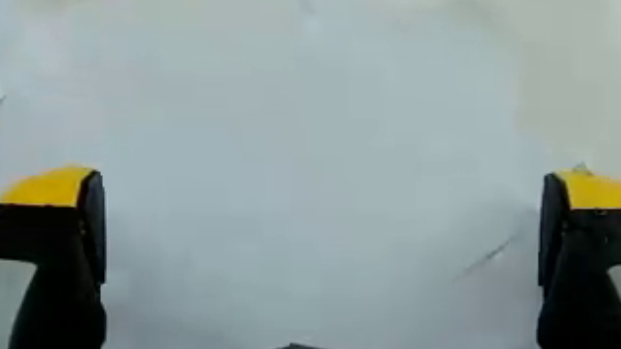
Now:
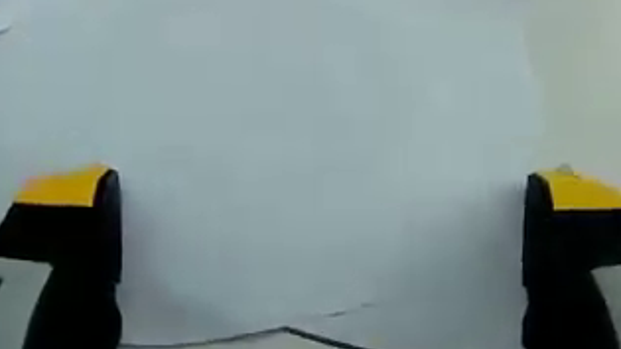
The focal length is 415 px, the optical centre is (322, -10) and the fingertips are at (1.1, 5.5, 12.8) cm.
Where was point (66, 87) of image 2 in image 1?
[60, 148]
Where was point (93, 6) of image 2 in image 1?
[76, 71]
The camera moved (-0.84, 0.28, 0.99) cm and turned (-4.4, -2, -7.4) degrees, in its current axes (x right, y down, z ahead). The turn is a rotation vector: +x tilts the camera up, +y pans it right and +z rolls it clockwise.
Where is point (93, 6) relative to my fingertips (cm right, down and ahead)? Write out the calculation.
In image 1: (76, 71)
Lens distortion: too large to triangulate
Depth by eye ≈ 22.5 cm
Right of the camera ≈ -13.9 cm
Down from the camera ≈ 1.0 cm
From the fingertips = (right, down, depth) − fingertips = (-13.9, 1.0, 22.5) − (1.1, 5.5, 12.8) = (-15.0, -4.5, 9.7) cm
Between the fingers? no
